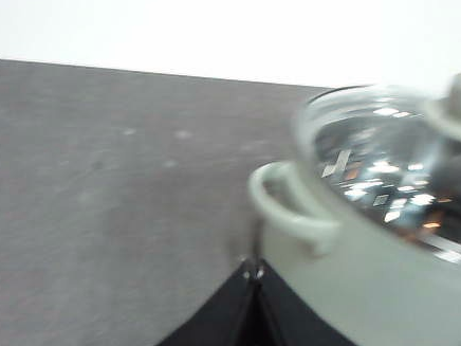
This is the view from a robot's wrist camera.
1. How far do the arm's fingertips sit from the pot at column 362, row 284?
I estimate 16.6 cm.
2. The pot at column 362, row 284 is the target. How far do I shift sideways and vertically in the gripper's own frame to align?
It's 6.3 cm to the right and 8.5 cm down.
